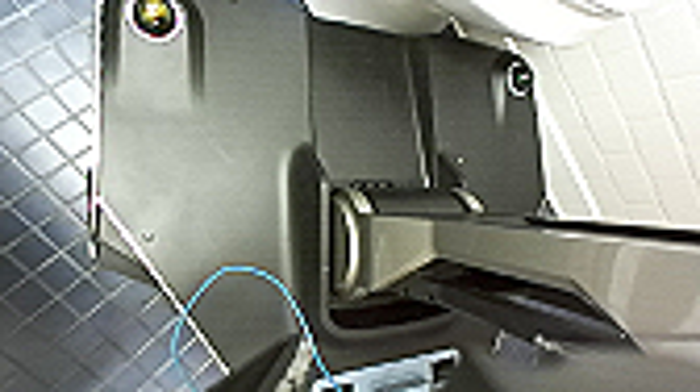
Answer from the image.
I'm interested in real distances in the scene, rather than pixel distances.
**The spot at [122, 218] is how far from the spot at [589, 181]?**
101.6 cm

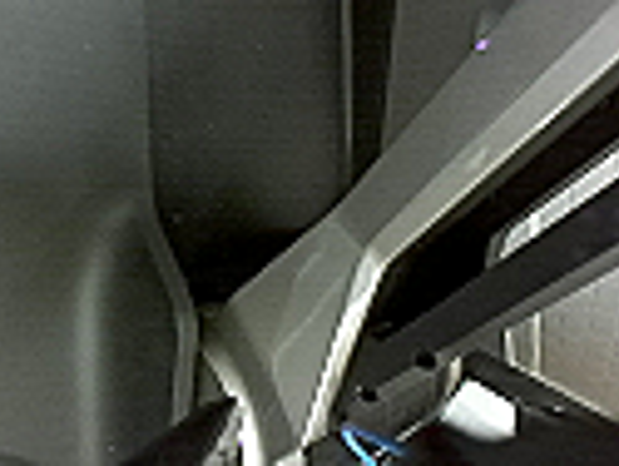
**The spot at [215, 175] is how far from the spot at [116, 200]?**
8.2 cm

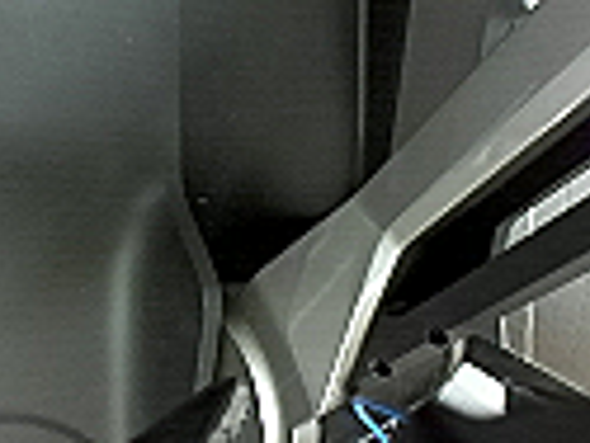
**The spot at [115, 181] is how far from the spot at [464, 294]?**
16.7 cm

